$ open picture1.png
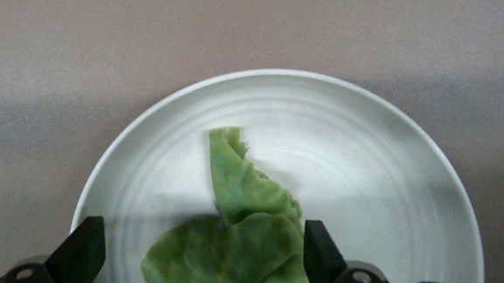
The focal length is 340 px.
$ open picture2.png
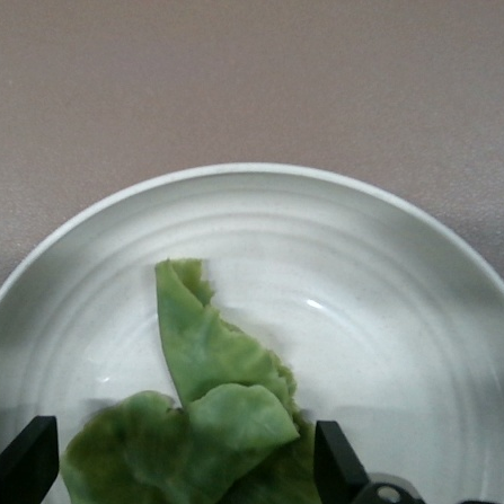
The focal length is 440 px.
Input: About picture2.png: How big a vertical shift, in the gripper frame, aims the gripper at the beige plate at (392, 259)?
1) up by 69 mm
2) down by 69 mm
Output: 1
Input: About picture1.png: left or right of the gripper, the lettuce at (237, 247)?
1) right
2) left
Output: 1
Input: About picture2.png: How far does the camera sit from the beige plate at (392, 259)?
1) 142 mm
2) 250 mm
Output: 1
